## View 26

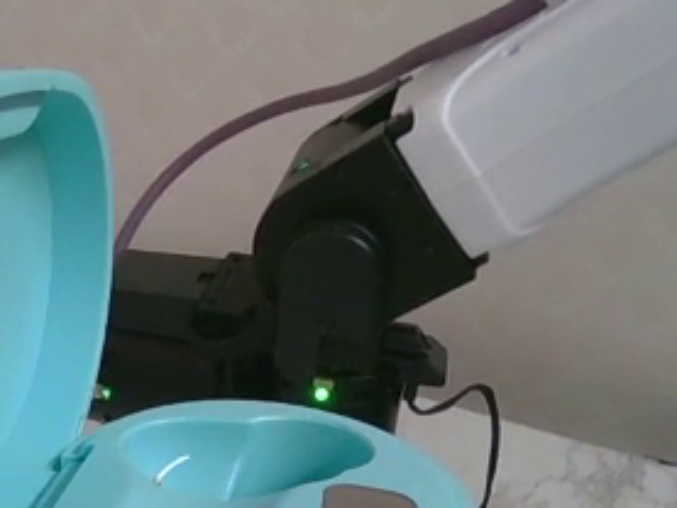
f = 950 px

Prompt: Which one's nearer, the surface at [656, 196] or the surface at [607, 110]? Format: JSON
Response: {"value": "surface at [607, 110]"}

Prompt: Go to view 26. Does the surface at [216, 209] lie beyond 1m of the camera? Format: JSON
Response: {"value": false}

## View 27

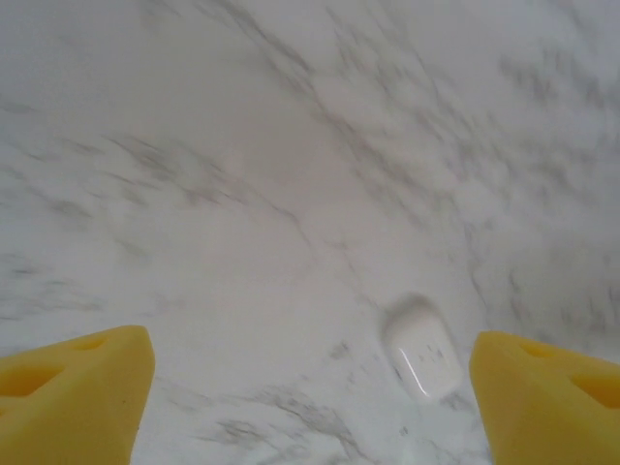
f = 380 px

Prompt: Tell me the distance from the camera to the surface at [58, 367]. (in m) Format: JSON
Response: {"value_m": 0.07}

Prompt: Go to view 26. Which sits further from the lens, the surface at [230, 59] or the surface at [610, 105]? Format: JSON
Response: {"value": "surface at [230, 59]"}

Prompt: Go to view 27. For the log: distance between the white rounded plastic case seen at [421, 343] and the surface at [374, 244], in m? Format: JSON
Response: {"value_m": 0.08}

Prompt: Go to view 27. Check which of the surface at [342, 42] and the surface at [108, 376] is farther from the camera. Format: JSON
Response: {"value": "surface at [342, 42]"}

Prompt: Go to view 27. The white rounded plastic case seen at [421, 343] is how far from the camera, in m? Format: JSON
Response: {"value_m": 0.27}

